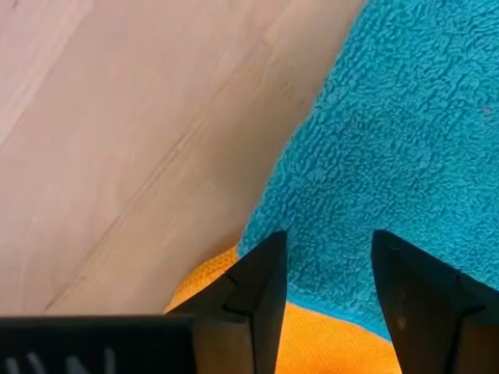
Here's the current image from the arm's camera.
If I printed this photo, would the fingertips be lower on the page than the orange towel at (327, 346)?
No
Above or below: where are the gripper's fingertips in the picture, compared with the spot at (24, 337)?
Above
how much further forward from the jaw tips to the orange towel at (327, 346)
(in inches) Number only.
1.0
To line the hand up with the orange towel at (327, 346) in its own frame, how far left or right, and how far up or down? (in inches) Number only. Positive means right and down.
(0.2, 2.6)
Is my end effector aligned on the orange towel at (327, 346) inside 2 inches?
No
